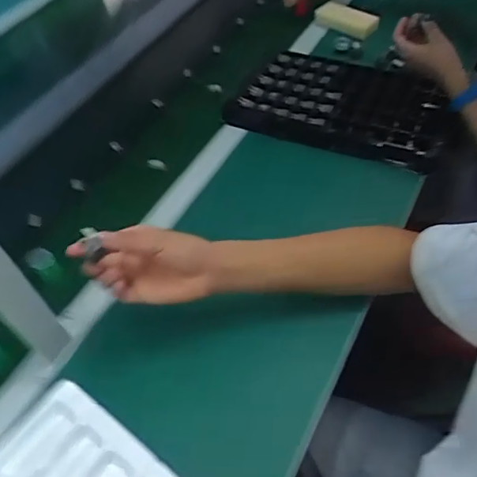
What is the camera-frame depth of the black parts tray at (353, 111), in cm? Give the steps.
Opposite edges: (228, 102), (439, 155)
True size parallel to the image plane ≈ 35.9 cm
Apparent size = √((439 − 228)² + (155 − 102)²) = 218 px
Focal length ≈ 480 px
Distance from the camera = focal length × true size ÷ apparent size = 480 × 35.9 ÷ 218 = 79.0 cm
